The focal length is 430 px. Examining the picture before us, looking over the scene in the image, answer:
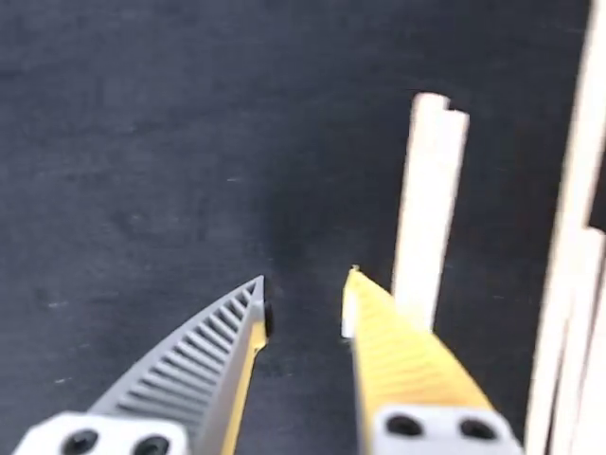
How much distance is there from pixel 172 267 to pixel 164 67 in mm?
57

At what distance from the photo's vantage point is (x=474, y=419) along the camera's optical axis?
0.075m

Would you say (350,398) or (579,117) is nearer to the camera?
(579,117)

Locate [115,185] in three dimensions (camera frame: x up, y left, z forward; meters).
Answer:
(0.012, 0.053, 0.122)

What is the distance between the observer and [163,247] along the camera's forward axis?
0.128m

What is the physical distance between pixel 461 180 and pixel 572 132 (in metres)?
0.032

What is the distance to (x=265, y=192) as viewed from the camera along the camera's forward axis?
12.3cm

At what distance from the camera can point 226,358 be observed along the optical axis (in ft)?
0.307

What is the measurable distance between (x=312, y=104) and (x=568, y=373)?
121mm

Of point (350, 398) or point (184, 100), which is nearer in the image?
point (184, 100)

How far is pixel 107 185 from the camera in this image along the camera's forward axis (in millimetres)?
122

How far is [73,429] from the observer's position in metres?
0.071

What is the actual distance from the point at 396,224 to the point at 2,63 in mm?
115

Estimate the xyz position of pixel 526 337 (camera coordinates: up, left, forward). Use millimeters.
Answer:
(-35, -72, 138)

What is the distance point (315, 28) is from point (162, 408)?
93 millimetres

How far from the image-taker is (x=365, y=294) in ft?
0.384

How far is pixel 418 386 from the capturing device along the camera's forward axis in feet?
0.278

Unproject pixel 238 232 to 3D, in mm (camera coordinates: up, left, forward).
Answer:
(-1, 19, 127)

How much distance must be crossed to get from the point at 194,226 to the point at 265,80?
46mm

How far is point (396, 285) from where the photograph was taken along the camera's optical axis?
0.132 m
